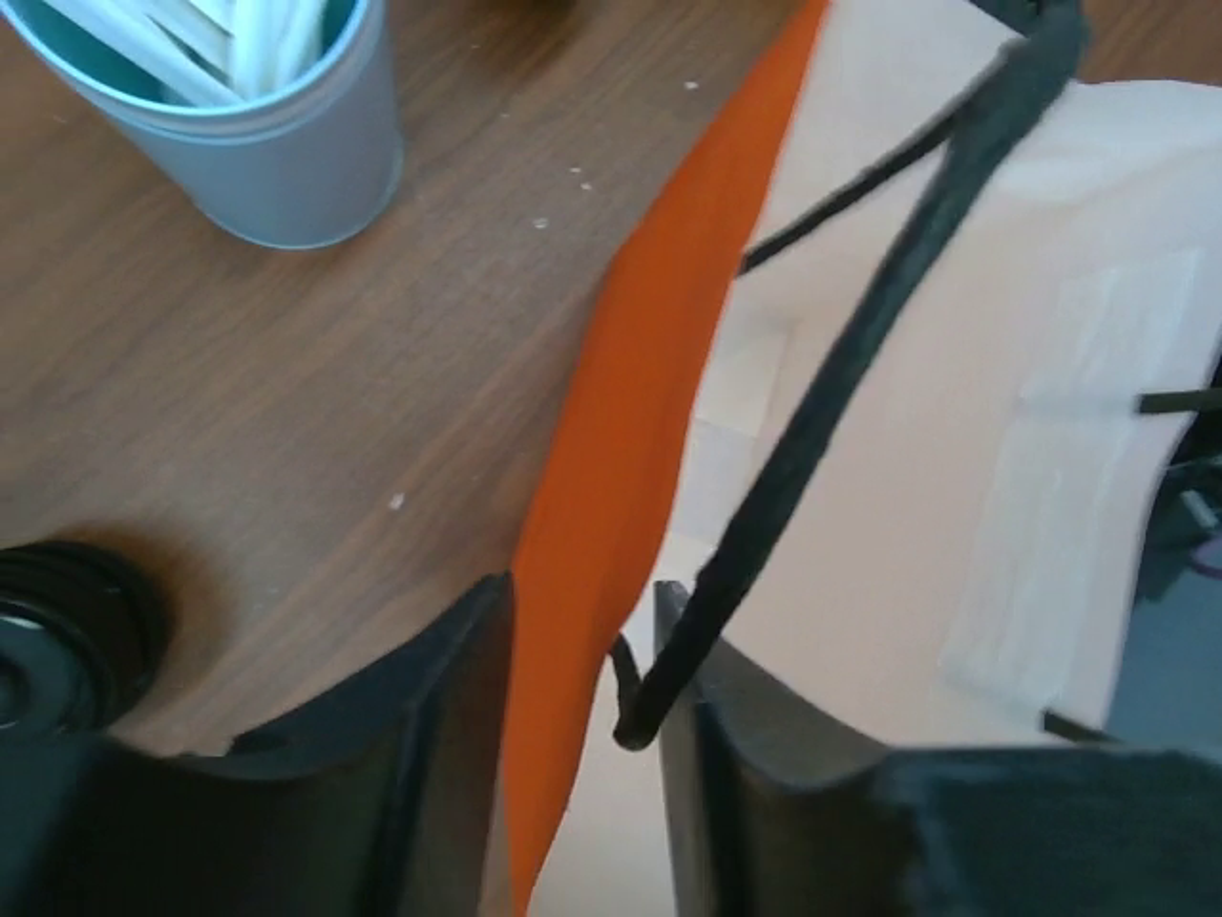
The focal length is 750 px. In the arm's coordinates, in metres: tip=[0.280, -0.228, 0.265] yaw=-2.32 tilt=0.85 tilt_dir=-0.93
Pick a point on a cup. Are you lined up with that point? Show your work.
Cup: pixel (294, 167)
Where the gripper would land if lowered straight down: (504, 507)
Offset right in the picture ~ -0.083 m
Offset up in the picture ~ 0.132 m
Picture right, in the arm's axes = (cos(yaw), sin(yaw)) = (cos(-2.32), sin(-2.32)) = (-0.681, -0.732)
Picture up, in the arm's axes = (-sin(yaw), cos(yaw)) = (0.732, -0.681)
Move = offset right * picture right + offset up * picture up = -0.083 * (-0.681, -0.732) + 0.132 * (0.732, -0.681) = (0.153, -0.029) m
Target = tip + move = (0.280, -0.228) + (0.153, -0.029) = (0.433, -0.257) m
Distance to move = sqrt(0.153**2 + (-0.029)**2) = 0.156 m
Lined up (within 0.02 m)? 0.156 >= 0.02, so no
